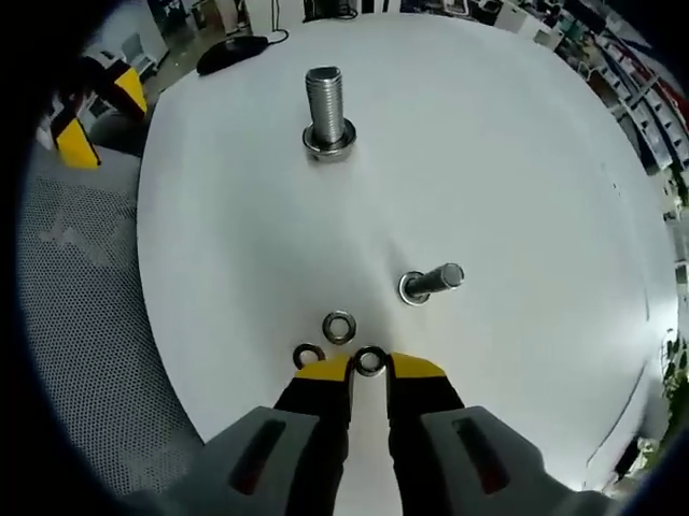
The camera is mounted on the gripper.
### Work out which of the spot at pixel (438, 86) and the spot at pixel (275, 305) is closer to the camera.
I'd say the spot at pixel (275, 305).

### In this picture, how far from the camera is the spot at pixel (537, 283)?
Maybe 14.5 centimeters.

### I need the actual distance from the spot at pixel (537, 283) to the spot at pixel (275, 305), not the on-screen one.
Just about 20.2 centimeters.

